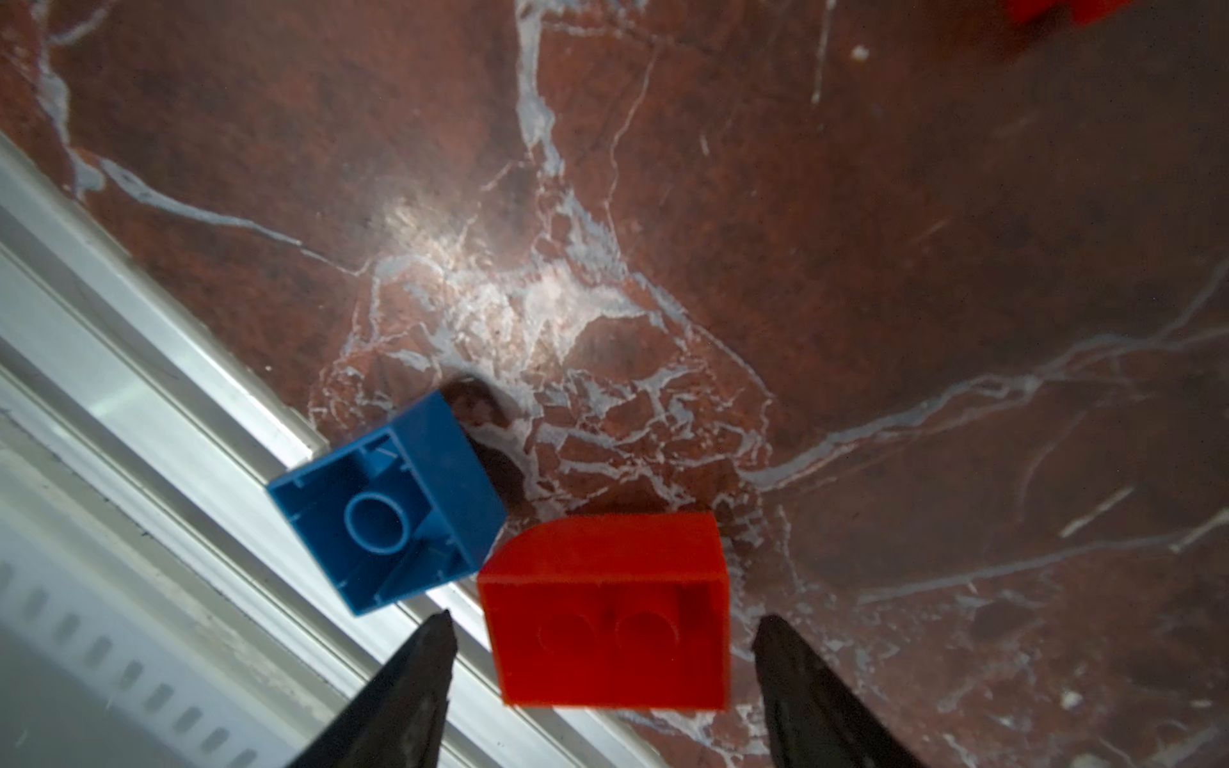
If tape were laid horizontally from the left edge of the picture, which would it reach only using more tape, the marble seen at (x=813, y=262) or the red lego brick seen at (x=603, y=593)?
the marble
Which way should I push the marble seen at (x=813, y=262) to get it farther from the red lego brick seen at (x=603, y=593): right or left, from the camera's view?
right
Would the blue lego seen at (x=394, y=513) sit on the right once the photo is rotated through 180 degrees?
yes
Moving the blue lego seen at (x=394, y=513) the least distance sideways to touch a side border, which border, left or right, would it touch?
left
